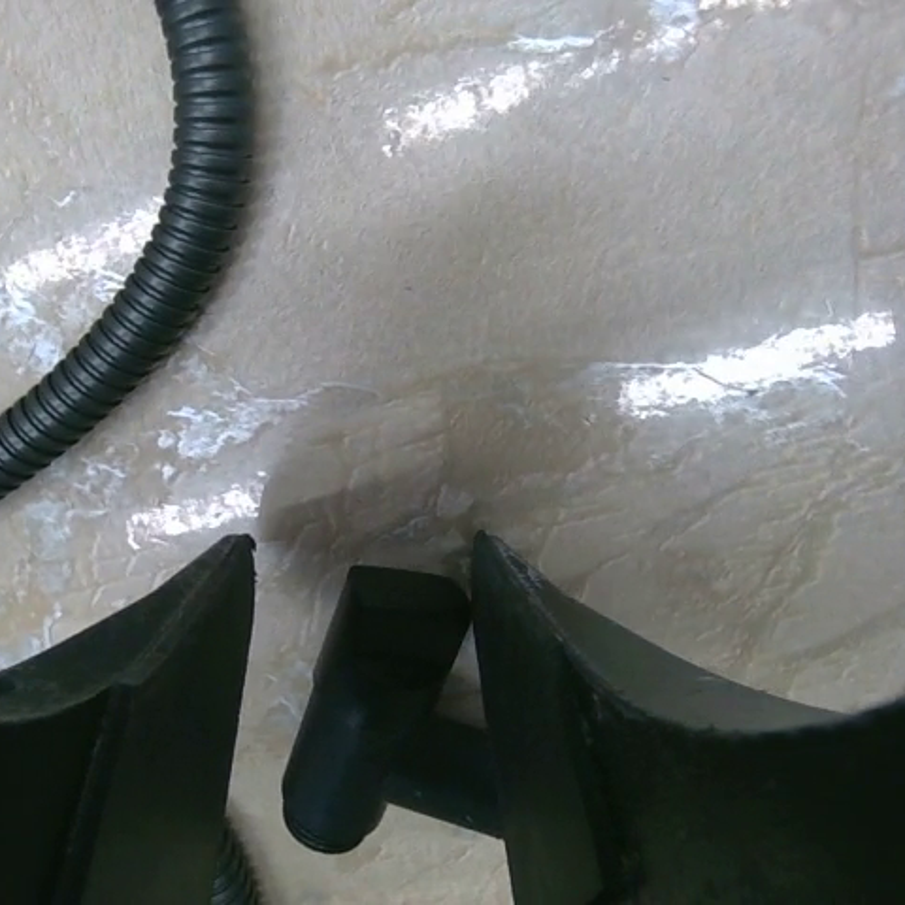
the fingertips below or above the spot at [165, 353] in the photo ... Below.
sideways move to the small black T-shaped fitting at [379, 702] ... Right 4mm.
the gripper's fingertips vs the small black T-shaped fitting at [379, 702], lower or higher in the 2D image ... Higher.
